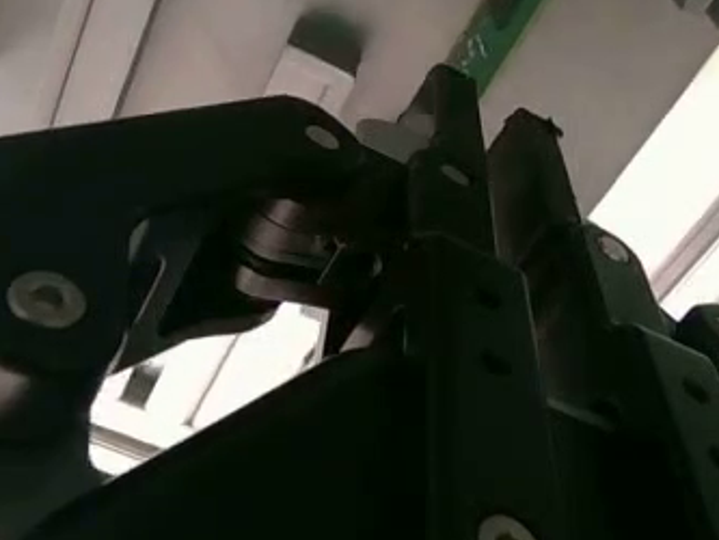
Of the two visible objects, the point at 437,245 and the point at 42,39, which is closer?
the point at 437,245

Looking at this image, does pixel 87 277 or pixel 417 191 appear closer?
pixel 87 277

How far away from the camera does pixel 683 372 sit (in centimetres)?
9.5

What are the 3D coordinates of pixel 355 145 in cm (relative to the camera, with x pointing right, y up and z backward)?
(-0.1, 1.7, -11.9)

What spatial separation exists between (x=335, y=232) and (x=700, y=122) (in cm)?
13.3

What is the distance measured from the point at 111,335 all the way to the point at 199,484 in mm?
15

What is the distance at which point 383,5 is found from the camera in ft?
0.625

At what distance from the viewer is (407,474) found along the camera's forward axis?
0.253 ft

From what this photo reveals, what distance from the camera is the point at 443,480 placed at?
70 millimetres

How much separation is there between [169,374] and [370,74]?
13.0 cm

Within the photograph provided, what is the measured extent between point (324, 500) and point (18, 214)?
39mm

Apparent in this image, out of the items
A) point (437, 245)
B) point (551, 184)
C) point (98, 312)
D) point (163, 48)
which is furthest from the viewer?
point (163, 48)

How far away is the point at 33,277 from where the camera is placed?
7.8 cm

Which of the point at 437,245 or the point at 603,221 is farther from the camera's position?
the point at 603,221

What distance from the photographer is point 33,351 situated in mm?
72

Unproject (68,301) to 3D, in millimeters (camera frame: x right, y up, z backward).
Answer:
(-25, -3, -77)

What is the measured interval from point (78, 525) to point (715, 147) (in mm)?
193

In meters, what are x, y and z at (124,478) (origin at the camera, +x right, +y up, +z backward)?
(-0.018, -0.016, -0.070)

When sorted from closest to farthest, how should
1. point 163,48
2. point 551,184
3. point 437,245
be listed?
point 437,245
point 551,184
point 163,48

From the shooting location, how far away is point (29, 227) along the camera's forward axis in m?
0.082

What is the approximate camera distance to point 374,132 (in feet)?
0.436

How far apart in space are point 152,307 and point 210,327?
11mm

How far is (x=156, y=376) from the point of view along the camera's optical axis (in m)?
0.286
